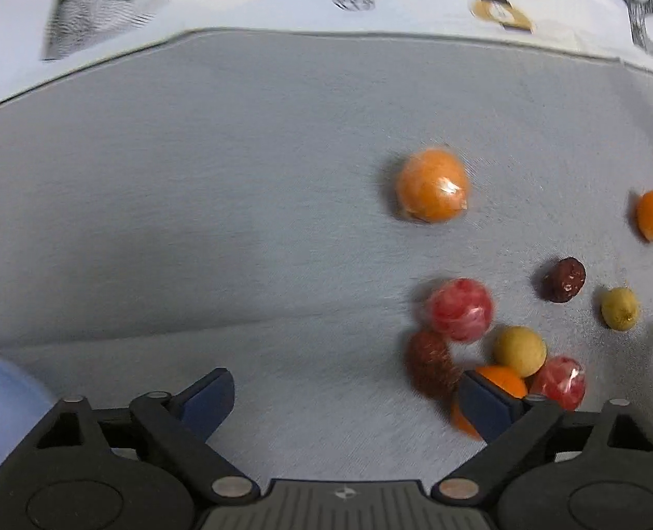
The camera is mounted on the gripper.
From the camera, how far is the point at (x=197, y=375), in m?
0.170m
Is the point at (x=310, y=418) farther from the camera than the point at (x=288, y=2)?
no
Depth-wise, which is further back, the point at (x=485, y=38) or the point at (x=59, y=108)?
the point at (x=485, y=38)
What depth would a depth sensor at the camera report for the point at (x=316, y=230), in m?
0.196m
